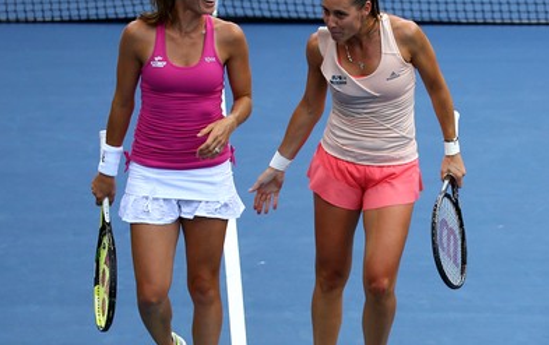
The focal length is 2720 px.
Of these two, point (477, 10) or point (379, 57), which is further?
point (477, 10)

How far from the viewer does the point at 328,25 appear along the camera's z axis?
10527mm

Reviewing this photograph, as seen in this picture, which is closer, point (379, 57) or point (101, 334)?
point (379, 57)

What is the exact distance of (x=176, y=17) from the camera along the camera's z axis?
1067cm

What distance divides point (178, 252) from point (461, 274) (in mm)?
4595

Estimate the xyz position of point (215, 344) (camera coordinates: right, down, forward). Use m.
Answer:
(-0.25, 0.73, 11.47)

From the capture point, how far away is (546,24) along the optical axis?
2477cm

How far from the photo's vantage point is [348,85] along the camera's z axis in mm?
10775

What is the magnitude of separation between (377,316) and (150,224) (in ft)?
3.29

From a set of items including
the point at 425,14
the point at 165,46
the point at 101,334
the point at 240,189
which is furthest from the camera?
the point at 425,14

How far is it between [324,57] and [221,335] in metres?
2.62

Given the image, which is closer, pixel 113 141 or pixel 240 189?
pixel 113 141

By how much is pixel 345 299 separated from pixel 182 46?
3.51 m

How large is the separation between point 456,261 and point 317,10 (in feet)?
48.2

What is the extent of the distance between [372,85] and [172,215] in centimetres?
97

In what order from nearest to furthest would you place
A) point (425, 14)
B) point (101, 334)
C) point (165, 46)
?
point (165, 46)
point (101, 334)
point (425, 14)

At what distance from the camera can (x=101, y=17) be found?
25.2 meters

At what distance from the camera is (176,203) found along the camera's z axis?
10933mm

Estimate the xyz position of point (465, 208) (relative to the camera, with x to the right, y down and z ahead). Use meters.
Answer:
(1.14, 0.22, 16.16)

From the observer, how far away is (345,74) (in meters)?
10.8

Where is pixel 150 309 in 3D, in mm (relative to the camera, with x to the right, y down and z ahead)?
(-506, 557, 11055)

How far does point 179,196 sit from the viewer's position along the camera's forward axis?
1084cm

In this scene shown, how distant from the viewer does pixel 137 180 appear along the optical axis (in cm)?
1089
